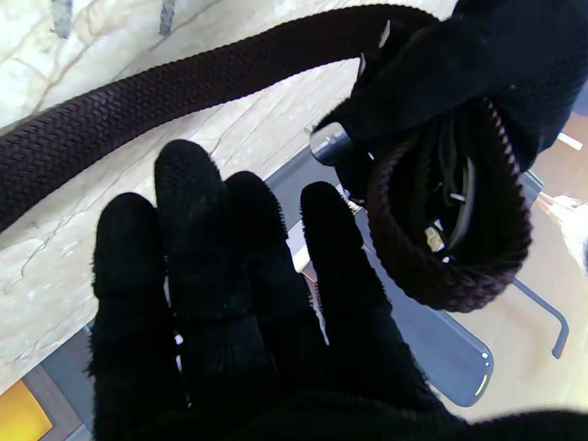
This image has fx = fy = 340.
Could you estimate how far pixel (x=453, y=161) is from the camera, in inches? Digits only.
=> 4.7
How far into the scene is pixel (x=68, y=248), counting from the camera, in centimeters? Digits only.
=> 26.7
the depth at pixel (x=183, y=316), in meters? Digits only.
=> 0.086
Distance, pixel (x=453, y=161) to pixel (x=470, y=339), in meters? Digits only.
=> 0.379
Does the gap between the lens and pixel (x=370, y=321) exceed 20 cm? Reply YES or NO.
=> NO
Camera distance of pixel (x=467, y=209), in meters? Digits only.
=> 0.116
